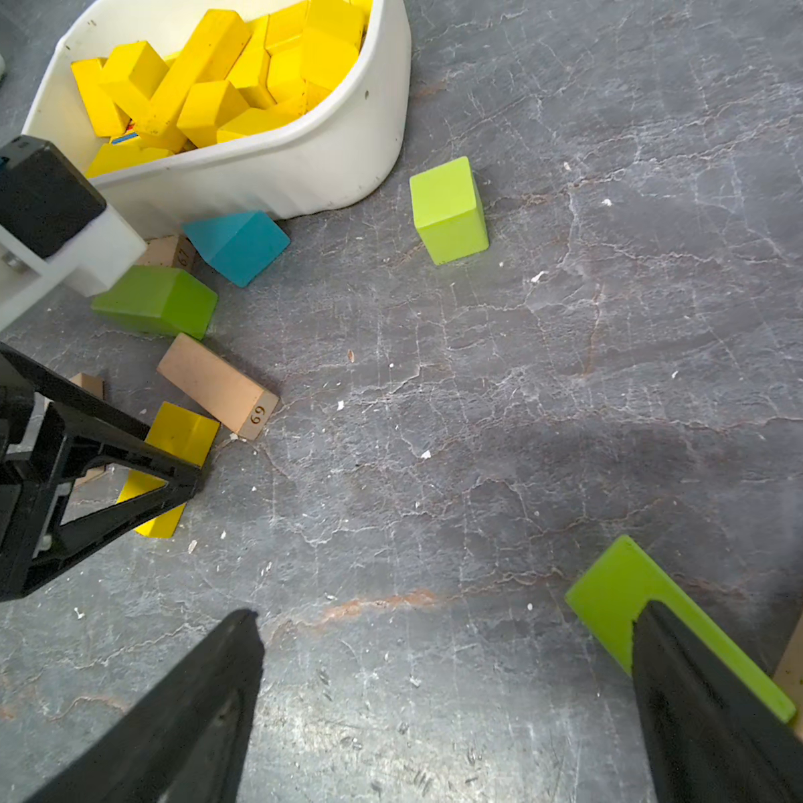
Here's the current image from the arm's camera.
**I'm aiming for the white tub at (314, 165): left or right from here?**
Left, as far as I can tell.

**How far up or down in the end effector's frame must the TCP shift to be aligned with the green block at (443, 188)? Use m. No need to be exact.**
Shift 0.07 m up.

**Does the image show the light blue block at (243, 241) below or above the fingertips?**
In the image, the light blue block at (243, 241) is above the fingertips.

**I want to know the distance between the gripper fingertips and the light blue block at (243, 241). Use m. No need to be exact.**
Something like 0.23 m.

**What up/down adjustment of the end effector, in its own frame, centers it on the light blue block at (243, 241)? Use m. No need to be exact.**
It's 0.04 m up.

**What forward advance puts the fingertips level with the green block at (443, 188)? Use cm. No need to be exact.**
Approximately 17 cm.

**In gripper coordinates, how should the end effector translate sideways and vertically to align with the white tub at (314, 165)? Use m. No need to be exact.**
Shift 0.07 m left and 0.08 m up.

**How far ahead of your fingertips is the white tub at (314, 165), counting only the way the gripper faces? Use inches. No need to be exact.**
Around 7 in to go.

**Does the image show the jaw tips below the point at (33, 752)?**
No.

